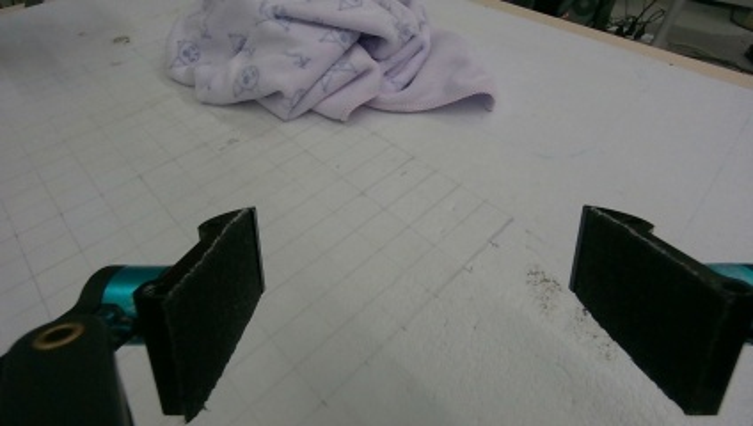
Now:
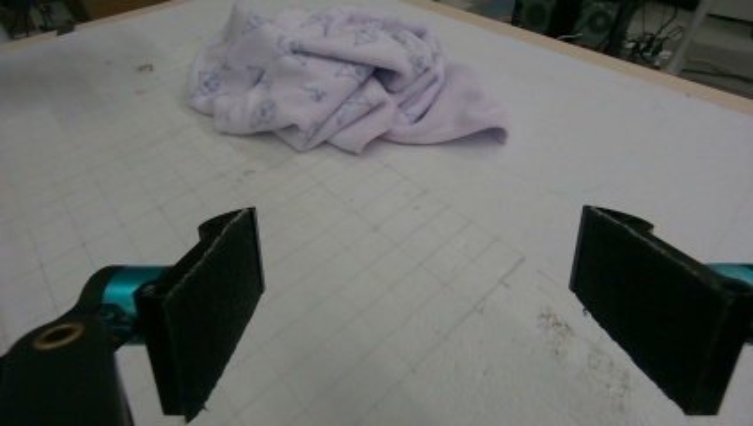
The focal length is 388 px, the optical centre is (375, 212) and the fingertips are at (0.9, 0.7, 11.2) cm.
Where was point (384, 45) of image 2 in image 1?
[369, 10]
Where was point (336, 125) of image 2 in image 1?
[322, 92]
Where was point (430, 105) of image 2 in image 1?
[416, 73]
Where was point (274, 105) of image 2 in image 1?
[257, 72]
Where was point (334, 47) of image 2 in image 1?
[318, 11]
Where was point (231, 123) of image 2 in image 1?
[213, 92]
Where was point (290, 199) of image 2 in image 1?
[276, 166]
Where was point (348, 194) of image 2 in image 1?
[335, 160]
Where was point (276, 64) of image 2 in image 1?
[258, 30]
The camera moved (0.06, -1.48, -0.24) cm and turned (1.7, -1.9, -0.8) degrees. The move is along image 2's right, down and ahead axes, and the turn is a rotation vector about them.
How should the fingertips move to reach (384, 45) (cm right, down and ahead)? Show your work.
In image 1: (369, 10)
Lens distortion: small
With the camera's turn undone = (369, 10) rotated by (-1.7, 1.9, 0.8) degrees = (385, 24)
Disparity in y = 24 - 45 = -21 px
Pixels from centre = 24 - 212 = -188 px
Depth = (focal length * move down - pixels from centre * move ahead) / disparity = (388 * (-1.48) - (-188) * (-0.24)) / (-21) = (-574.24 - 45.12) / (-21) = -619.36 / (-21) = 29.5 cm
Right of the camera = (x - centre x) * depth / focal length = (384 - 375) * 29.5 / 388 = 0.7 cm
Down from the camera = (y - centre y) * depth / focal length = (45 - 212) * 29.5 / 388 = -12.7 cm
Offset = (right, down, depth) - fingertips = (0.7, -12.7, 29.5) - (0.9, 0.7, 11.2) = (-0.2, -13.4, 18.3) cm
Between the fingers? no
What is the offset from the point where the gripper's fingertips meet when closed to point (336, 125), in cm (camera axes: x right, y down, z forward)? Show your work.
In image 1: (322, 92)
Lens distortion: small
With the camera's turn undone = (322, 92) rotated by (-1.7, 1.9, 0.8) degrees = (337, 104)
Disparity in y = 104 - 125 = -21 px
Pixels from centre = 104 - 212 = -108 px
Depth = (focal length * move down - pixels from centre * move ahead) / disparity = (388 * (-1.48) - (-108) * (-0.24)) / (-21) = (-574.24 - 25.92) / (-21) = -600.16 / (-21) = 28.6 cm
Right of the camera = (x - centre x) * depth / focal length = (336 - 375) * 28.6 / 388 = -2.9 cm
Down from the camera = (y - centre y) * depth / focal length = (125 - 212) * 28.6 / 388 = -6.4 cm
Offset = (right, down, depth) - fingertips = (-2.9, -6.4, 28.6) - (0.9, 0.7, 11.2) = (-3.8, -7.1, 17.4) cm
Between the fingers? no
